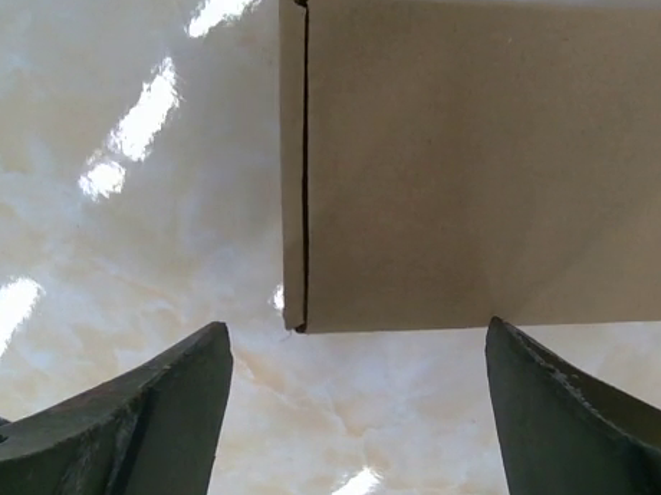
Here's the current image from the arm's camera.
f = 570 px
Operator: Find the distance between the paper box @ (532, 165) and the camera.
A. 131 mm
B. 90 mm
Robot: A. 131 mm
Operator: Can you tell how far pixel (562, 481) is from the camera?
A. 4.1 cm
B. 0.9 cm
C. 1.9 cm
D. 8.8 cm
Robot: D. 8.8 cm
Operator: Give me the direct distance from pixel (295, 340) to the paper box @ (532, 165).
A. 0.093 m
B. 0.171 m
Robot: A. 0.093 m
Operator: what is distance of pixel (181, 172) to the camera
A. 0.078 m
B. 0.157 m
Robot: B. 0.157 m
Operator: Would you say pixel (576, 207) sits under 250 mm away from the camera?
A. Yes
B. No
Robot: A. Yes
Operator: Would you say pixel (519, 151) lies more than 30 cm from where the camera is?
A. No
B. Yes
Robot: A. No
